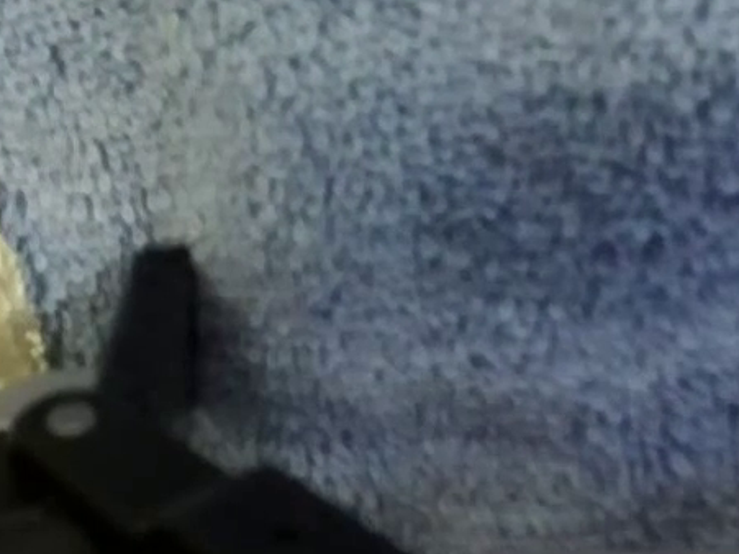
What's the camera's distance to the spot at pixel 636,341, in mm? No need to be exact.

149 mm

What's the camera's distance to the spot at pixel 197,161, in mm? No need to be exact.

152 mm

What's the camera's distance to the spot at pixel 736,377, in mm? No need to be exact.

149 mm

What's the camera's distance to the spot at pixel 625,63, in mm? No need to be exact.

137 mm

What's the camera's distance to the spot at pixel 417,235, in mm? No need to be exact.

149 mm

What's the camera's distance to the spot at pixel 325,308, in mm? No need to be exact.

155 mm

